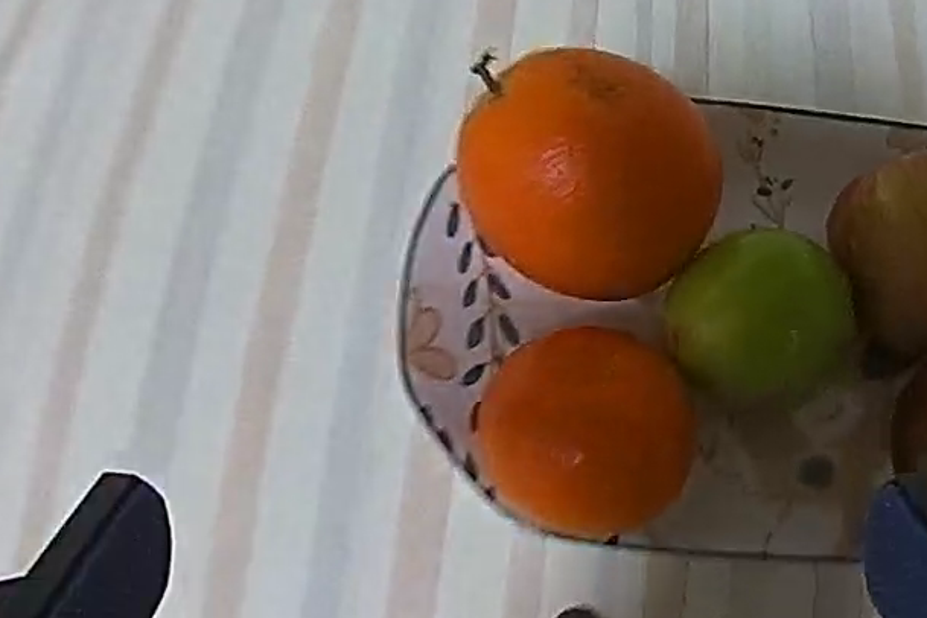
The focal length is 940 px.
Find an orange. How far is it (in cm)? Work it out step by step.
Location: (585, 169)
Opposite edges: (458, 141), (717, 206)
Span in the image = sqrt((717 - 458)^2 + (206 - 141)^2) = 267 px
True span ≈ 8.2 cm
Depth = focal length * true span / span in the image = 940 * 8.2 / 267 = 28.9 cm
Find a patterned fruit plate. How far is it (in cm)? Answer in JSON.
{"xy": [780, 478], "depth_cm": 29.5}
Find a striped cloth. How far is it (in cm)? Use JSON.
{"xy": [111, 142], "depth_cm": 36.8}
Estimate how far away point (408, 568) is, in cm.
29.6
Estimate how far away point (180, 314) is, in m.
0.336
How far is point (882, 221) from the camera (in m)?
0.279
